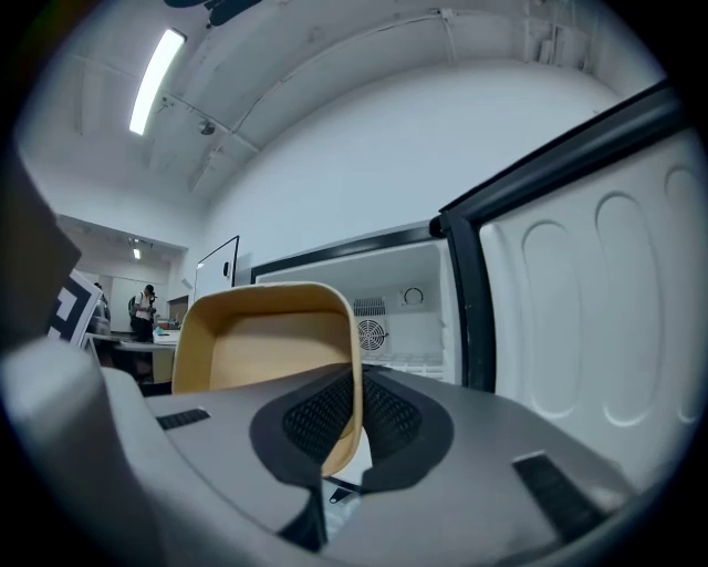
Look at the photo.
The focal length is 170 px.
> Give me the range from the camera to the spot at 250,327. In cm, please. Leave out the unit.
14.5
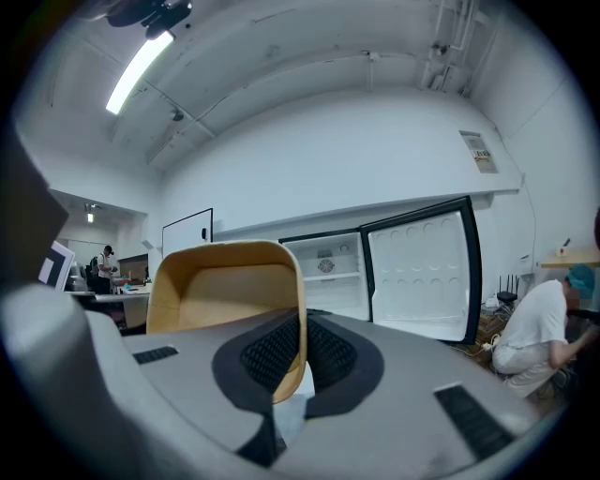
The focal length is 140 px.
> Give me the range from the camera to the spot at 407,254. In cm, please. Leave out the unit.
43.4
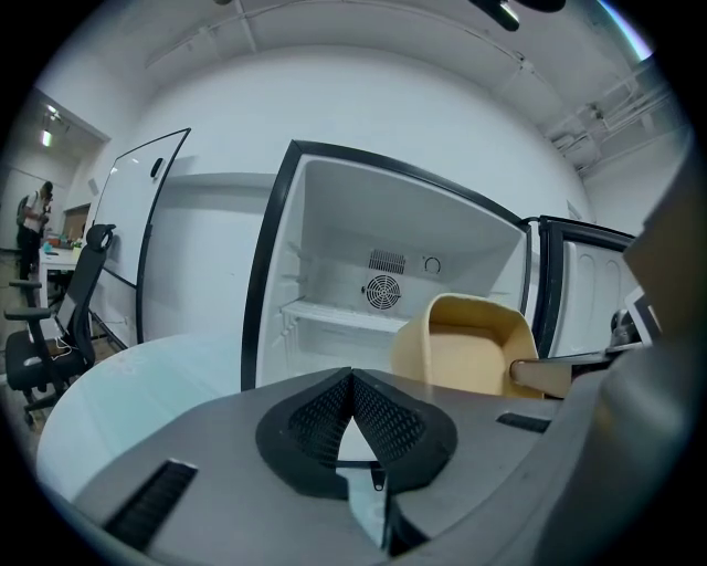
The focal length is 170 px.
> Give me the range from the camera to the spot at 483,224. In cm, please. Leave out the unit.
22.6
